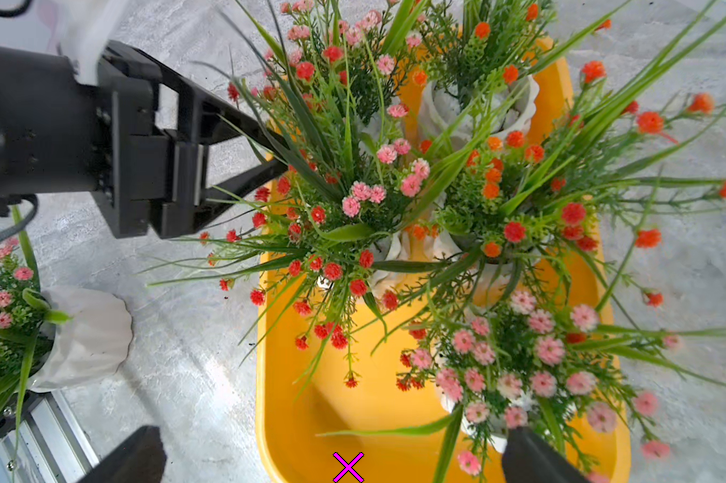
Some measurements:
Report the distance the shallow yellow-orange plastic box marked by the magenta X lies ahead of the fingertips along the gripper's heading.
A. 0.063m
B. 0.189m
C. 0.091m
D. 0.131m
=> D
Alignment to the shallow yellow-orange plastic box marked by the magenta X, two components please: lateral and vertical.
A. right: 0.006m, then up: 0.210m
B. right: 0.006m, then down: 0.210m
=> B
